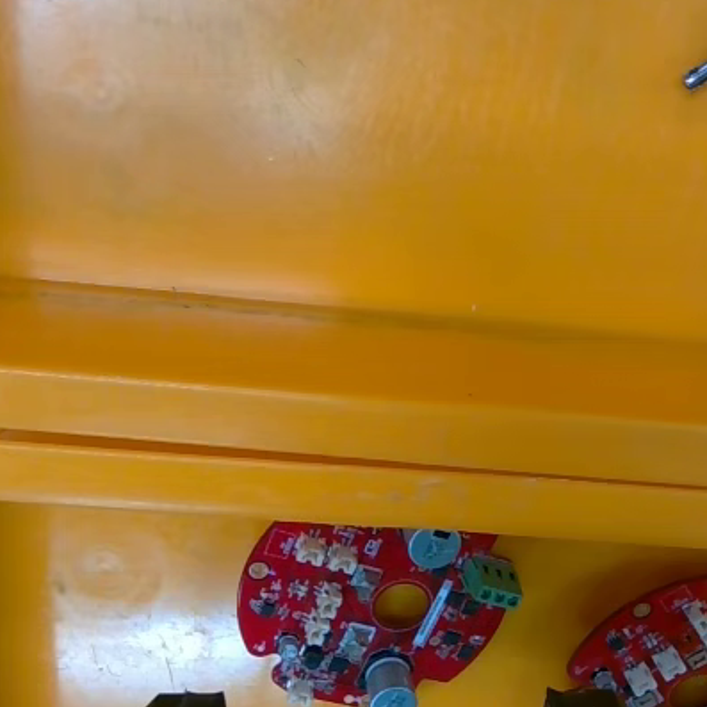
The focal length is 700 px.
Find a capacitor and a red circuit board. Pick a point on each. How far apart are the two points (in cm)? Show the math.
Capacitor: pixel (390, 691), depth ≈ 22.8 cm
Red circuit board: pixel (658, 636), depth ≈ 23.3 cm
Difference in the image plane ≈ 9.1 cm
Depth difference = 23.3 - 22.8 = 0.5 cm
Straight-line distance = √(difference in the image plane² + depth difference²) = √(9.1² + 0.5²) = 9.1 cm
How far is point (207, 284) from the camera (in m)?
0.209
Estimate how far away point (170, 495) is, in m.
0.160
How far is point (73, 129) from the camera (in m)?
0.195
